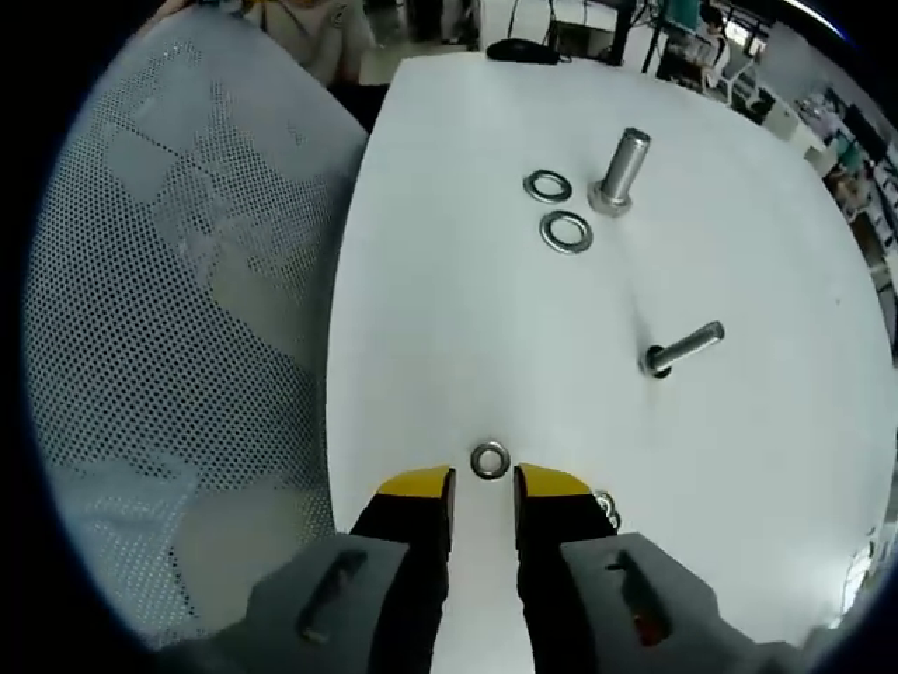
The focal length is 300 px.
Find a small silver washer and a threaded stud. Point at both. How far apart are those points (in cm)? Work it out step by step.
Small silver washer: pixel (488, 459), depth ≈ 14.2 cm
Threaded stud: pixel (620, 169), depth ≈ 15.0 cm
Difference across the image ≈ 19.0 cm
Depth difference = 15.0 - 14.2 = 0.8 cm
Distance = √(difference across the image² + depth difference²) = √(19.0² + 0.8²) = 19.0 cm
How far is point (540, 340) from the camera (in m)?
0.161
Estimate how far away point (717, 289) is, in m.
0.170
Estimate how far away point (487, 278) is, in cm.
17.4
